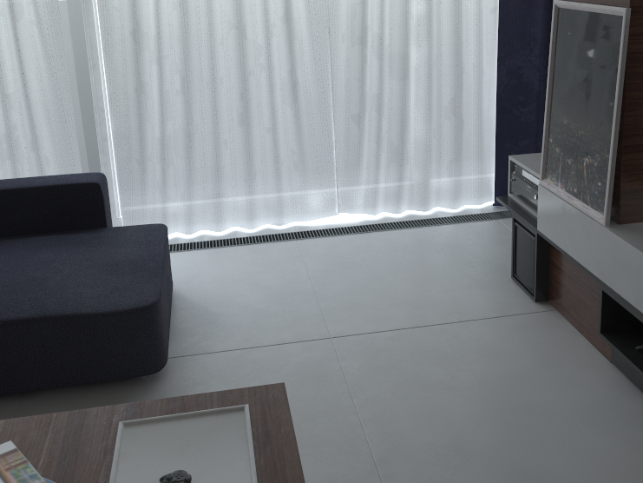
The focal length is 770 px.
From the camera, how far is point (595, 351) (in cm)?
276

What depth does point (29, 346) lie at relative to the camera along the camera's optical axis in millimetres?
2582

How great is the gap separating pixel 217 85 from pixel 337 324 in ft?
4.73

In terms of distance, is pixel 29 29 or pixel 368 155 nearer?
pixel 29 29

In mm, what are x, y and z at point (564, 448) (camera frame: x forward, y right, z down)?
(2273, 697, 588)

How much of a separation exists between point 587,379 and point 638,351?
0.20 m

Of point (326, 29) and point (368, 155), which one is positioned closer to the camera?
point (326, 29)

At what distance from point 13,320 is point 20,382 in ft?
0.72

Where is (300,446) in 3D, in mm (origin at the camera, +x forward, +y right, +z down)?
(2351, -60, 594)

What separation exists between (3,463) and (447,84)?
2915 mm

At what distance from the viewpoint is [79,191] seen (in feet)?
10.7

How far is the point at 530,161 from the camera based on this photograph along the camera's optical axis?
10.7 ft

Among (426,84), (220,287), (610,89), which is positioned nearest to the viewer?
(610,89)

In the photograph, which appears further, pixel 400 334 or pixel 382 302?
pixel 382 302

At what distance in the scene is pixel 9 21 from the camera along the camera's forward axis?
3577 mm

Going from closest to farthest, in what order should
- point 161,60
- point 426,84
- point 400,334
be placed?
1. point 400,334
2. point 161,60
3. point 426,84

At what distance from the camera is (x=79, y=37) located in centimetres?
376

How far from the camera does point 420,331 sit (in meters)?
2.96

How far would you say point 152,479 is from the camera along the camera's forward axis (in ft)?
5.56

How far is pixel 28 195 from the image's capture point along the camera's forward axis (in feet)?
10.6

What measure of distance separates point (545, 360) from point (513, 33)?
76.3 inches

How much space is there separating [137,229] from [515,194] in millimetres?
1635

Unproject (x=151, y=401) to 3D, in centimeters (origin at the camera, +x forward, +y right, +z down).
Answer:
(198, -42, 39)
